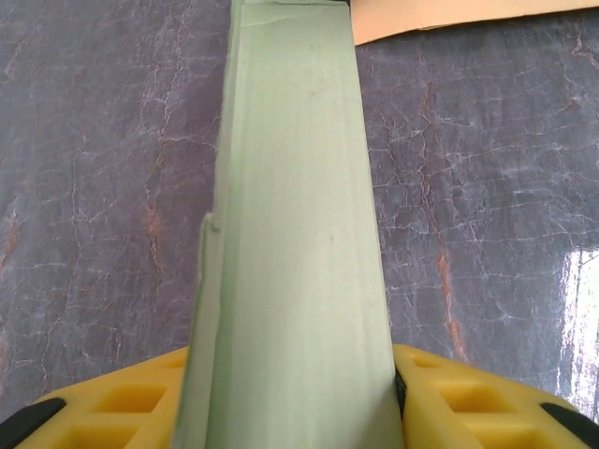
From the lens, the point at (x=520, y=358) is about 17 centimetres away.
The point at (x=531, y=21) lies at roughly 23 centimetres from the camera.
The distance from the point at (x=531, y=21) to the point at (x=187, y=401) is 29 centimetres.
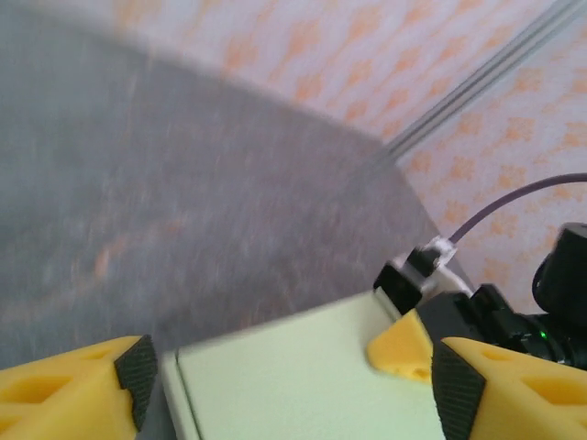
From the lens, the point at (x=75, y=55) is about 32 centimetres away.
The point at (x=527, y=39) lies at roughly 67 centimetres from the camera.
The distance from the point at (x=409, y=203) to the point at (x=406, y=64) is 25 centimetres.
